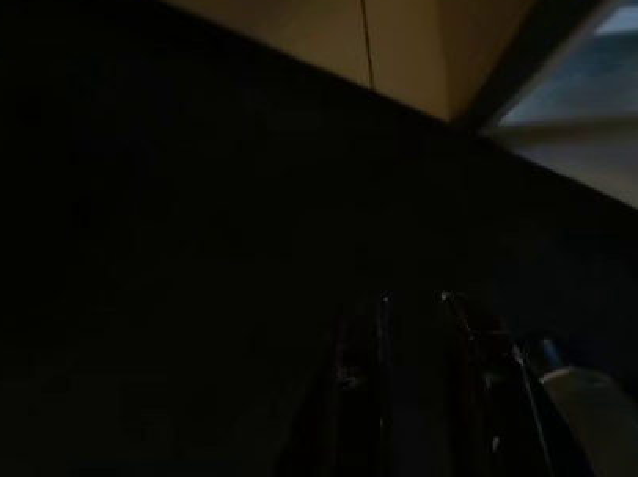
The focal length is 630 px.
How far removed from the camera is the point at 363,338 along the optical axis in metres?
0.09

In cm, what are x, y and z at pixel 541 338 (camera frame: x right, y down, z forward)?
(21.8, 9.8, 59.9)

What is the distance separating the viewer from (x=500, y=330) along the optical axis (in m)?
0.09

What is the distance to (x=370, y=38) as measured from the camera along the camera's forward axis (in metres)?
0.65

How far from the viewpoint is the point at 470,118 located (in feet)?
2.02

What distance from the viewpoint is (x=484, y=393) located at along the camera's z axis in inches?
2.98

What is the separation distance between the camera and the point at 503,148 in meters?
0.63

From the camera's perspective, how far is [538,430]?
0.234ft

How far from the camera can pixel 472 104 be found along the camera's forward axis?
57.5 centimetres

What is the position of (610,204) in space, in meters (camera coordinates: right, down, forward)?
(0.293, -0.034, 0.610)

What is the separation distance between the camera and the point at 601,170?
0.62 meters

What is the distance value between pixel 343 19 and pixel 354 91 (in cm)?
7.9

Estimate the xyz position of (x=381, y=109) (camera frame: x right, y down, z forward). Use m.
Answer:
(0.064, -0.133, 0.644)
